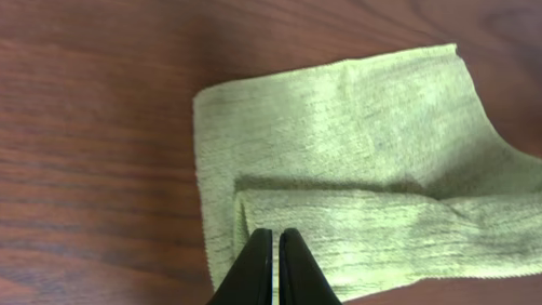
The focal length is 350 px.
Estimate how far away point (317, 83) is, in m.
0.283
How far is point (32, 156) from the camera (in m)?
0.197
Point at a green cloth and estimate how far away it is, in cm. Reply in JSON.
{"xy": [353, 153], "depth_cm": 28.0}
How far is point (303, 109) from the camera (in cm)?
27.3
